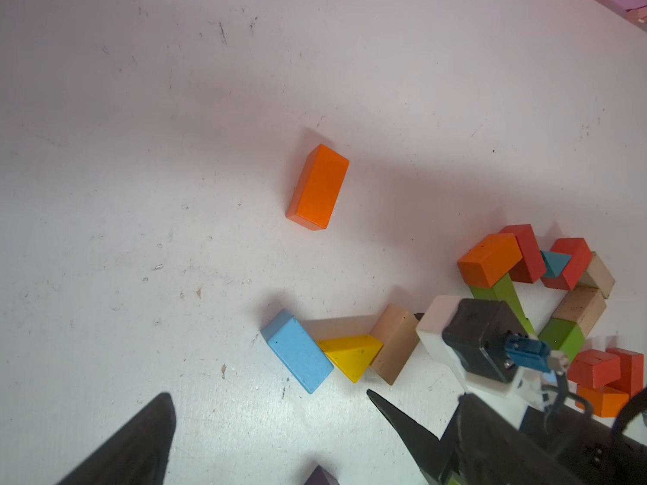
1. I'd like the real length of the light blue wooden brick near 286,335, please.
~6 cm
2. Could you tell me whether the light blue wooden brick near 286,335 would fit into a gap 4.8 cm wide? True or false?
True
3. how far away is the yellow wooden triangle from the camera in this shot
~25 cm
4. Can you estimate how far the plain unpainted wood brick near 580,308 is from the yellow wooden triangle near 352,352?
~33 cm
